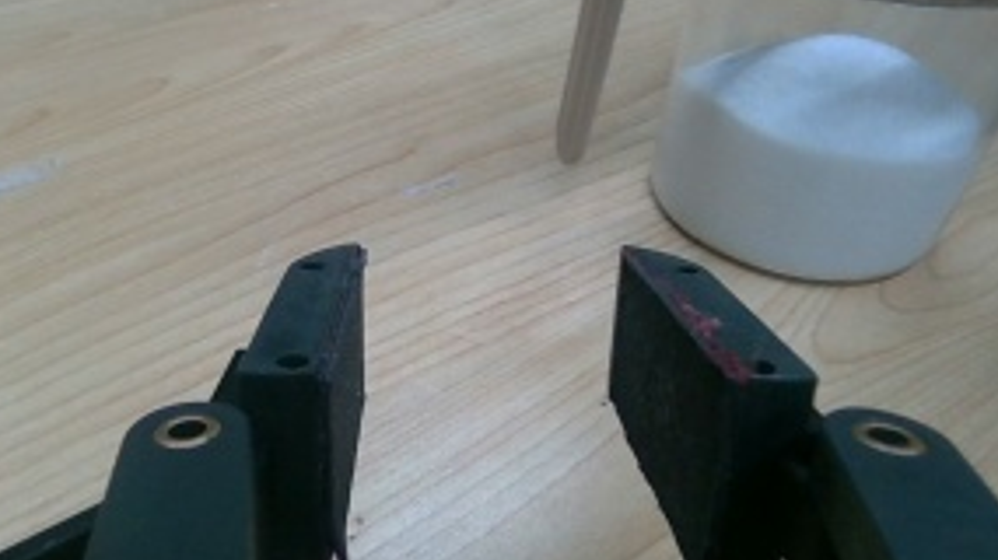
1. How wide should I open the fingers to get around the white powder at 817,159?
Maybe 7.2 centimeters.
